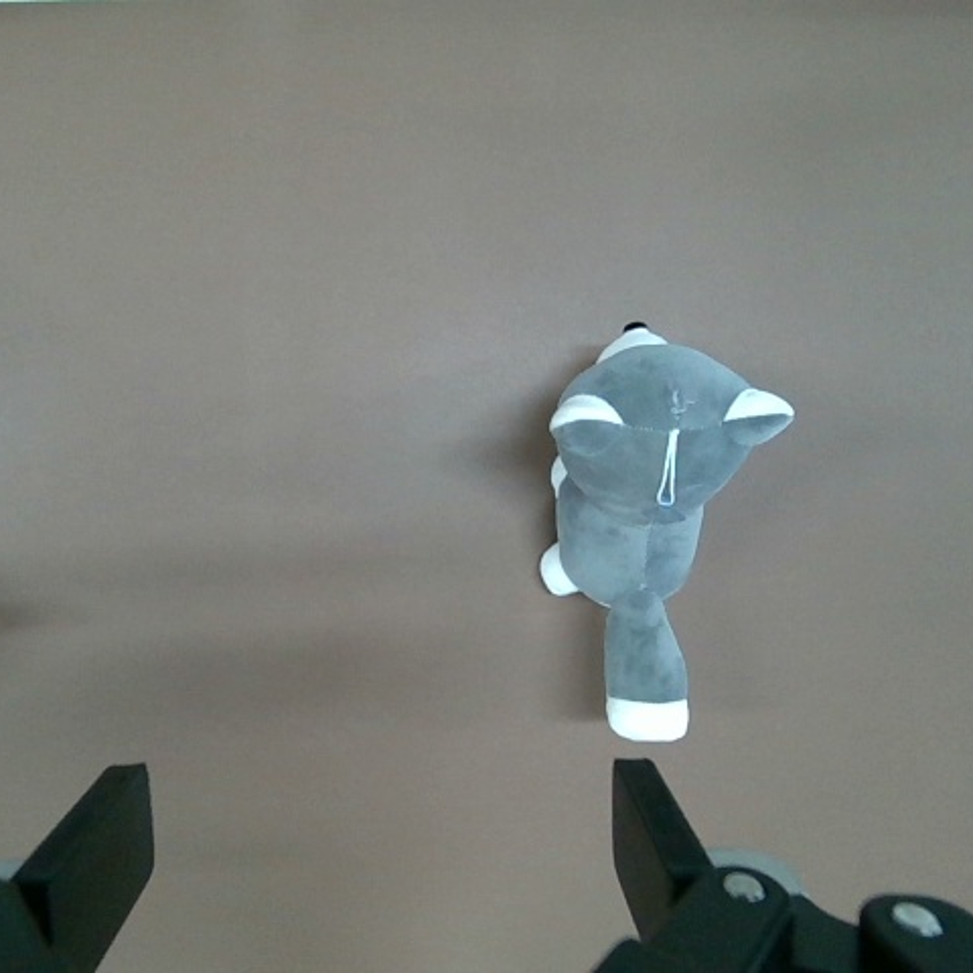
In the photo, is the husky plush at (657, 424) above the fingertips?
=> yes
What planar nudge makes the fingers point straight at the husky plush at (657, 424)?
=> 141 mm to the right, 63 mm up
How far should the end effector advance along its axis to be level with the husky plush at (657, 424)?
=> 293 mm
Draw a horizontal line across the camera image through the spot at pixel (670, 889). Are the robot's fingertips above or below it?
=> above
